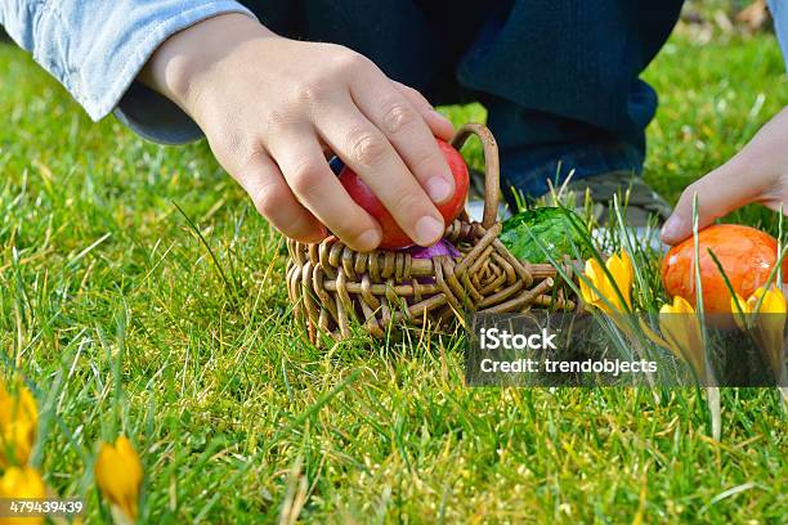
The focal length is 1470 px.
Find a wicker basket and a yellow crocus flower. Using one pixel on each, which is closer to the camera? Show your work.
Wicker basket: pixel (421, 281), depth ≈ 66.4 cm
Yellow crocus flower: pixel (764, 323), depth ≈ 60.0 cm
Compare the depths: 60.0 < 66.4
Closer to the camera: yellow crocus flower
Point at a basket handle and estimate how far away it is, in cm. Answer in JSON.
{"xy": [488, 167], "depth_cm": 66.8}
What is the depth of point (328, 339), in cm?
66.9
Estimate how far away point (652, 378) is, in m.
0.612
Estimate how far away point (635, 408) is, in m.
0.597
